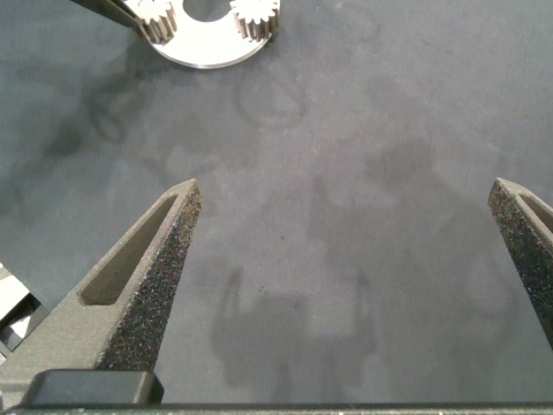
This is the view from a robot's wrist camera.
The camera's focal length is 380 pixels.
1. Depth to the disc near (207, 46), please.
Its depth is about 35.7 cm.
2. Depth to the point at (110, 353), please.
Its depth is about 7.4 cm.
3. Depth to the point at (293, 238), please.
Its depth is about 32.0 cm.
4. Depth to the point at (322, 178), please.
Its depth is about 33.0 cm.
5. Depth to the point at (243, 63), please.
Its depth is about 35.8 cm.
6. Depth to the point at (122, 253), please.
Its depth is about 9.4 cm.
